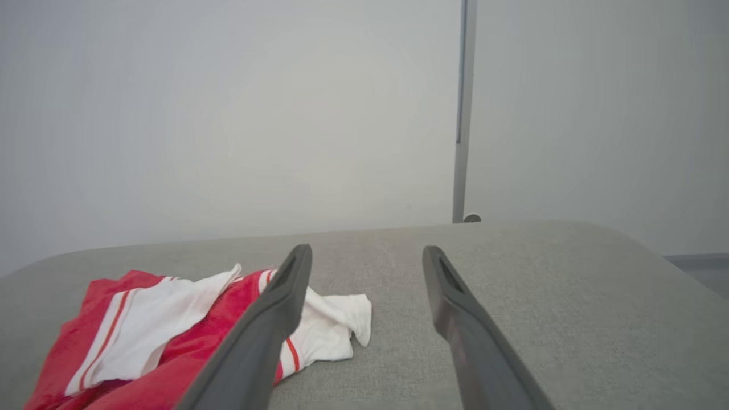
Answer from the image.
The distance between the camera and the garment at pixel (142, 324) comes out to 25 centimeters.
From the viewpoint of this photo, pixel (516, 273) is 31 centimeters away.
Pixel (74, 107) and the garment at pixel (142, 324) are 68 centimeters apart.
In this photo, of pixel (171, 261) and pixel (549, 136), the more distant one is pixel (549, 136).
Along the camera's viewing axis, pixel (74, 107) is 60 centimeters out.
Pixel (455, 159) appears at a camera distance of 62 centimeters.
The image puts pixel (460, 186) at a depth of 67 centimeters.
